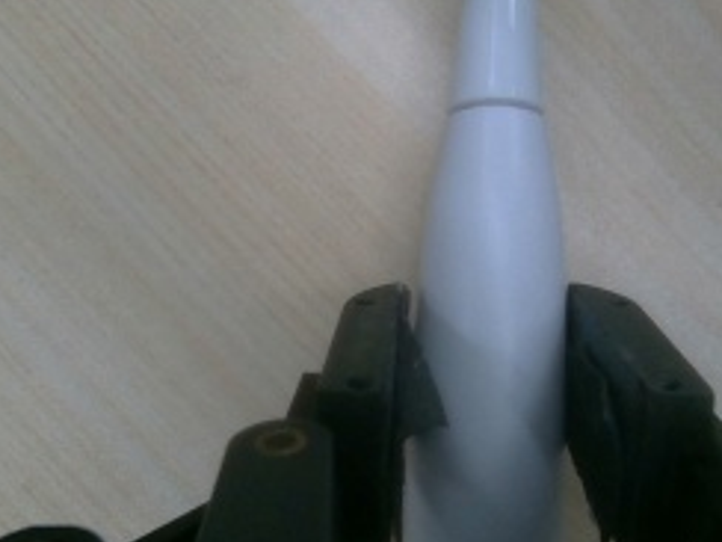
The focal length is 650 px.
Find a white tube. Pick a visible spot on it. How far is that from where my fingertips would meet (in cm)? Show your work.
Where the fingertips would meet: at (475, 330), depth ≈ 11.2 cm
White tube: at (483, 463), depth ≈ 8.8 cm
Forward = object depth − fingertip depth = 8.8 − 11.2 = -2.4 cm
Right of the fingertips ≈ -0.1 cm
Down from the fingertips ≈ 1.7 cm
Distance = √(forward² + right² + down²) = √((-2.4)² + (-0.1)² + 1.7²) = 2.9 cm
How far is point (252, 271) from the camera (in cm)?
12.2
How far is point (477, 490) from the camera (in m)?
0.088
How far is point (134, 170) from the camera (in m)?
0.123
